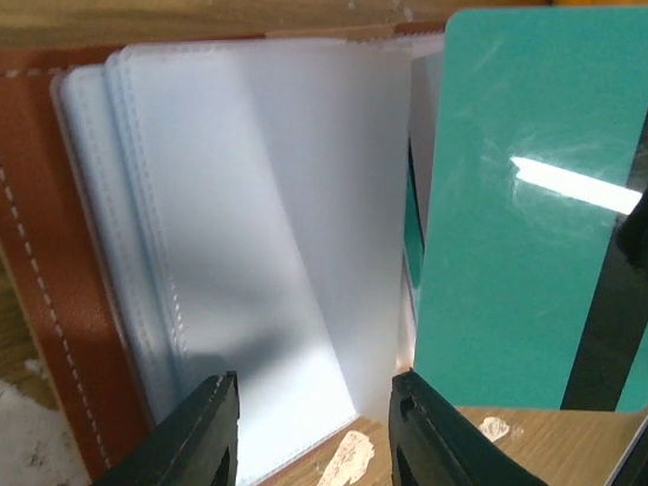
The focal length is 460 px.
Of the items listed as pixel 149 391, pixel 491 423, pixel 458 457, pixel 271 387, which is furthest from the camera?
pixel 491 423

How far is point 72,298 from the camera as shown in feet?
0.252

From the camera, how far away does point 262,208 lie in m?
0.095

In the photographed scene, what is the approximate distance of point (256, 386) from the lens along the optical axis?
104mm

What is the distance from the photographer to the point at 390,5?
128mm

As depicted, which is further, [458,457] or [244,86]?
[244,86]

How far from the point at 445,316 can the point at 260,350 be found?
41 millimetres

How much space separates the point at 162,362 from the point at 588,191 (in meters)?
0.085

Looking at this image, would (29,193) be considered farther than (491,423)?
No

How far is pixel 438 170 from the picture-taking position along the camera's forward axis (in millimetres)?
85

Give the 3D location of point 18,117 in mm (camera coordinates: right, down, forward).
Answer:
(-46, -19, 68)

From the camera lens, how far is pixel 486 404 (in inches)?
4.23

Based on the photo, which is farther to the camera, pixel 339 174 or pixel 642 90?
pixel 339 174

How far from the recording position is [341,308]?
0.383ft

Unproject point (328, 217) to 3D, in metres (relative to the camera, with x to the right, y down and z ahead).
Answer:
(0.001, -0.006, 0.107)

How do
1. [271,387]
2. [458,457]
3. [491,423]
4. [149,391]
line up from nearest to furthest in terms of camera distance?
1. [458,457]
2. [149,391]
3. [271,387]
4. [491,423]

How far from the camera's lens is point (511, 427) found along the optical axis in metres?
0.216

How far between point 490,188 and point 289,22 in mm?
60

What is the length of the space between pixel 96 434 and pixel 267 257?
47mm

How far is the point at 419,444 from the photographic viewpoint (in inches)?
2.95

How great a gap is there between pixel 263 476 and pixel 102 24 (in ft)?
0.352

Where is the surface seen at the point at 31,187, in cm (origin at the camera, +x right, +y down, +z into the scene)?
(-4.6, -0.9, 7.0)

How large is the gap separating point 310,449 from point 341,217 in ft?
0.213
